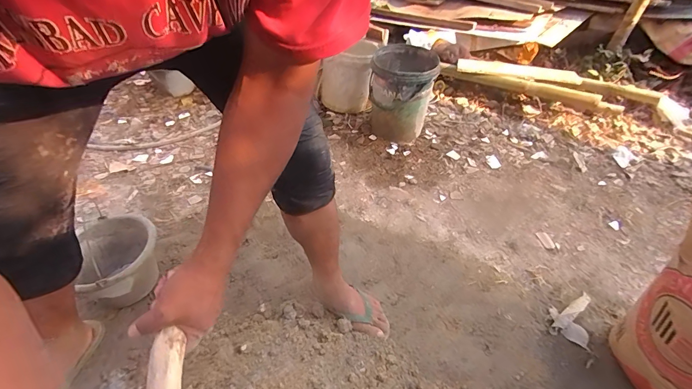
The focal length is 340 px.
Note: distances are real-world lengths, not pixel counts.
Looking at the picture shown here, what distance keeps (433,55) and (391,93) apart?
272mm

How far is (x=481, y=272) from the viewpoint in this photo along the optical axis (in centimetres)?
107.0

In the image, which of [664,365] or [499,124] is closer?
[664,365]

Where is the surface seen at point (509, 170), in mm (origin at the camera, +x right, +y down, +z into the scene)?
(747, -111, 1550)

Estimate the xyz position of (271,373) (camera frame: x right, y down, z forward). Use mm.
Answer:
(-156, 373, 708)

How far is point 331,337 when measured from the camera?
84.7 cm

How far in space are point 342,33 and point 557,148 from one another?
169.4 cm

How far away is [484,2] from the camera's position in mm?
2192

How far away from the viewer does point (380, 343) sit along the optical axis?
863 millimetres

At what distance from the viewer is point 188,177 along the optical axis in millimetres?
1450

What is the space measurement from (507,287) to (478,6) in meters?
1.925

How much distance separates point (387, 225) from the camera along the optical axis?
123.6cm

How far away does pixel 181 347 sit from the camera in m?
0.396

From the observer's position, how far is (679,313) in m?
0.633

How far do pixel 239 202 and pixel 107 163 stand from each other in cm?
141.4

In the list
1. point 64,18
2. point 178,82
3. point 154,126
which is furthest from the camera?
point 178,82

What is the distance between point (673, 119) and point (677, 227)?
88.8 centimetres

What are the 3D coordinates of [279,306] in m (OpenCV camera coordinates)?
(-0.186, 0.313, 0.943)

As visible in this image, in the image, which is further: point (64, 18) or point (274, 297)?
point (274, 297)

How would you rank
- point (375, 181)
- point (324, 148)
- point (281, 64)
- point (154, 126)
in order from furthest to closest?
point (154, 126) → point (375, 181) → point (324, 148) → point (281, 64)

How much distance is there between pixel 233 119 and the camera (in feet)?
1.253

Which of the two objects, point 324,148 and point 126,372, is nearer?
point 324,148

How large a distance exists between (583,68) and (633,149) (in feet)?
2.272
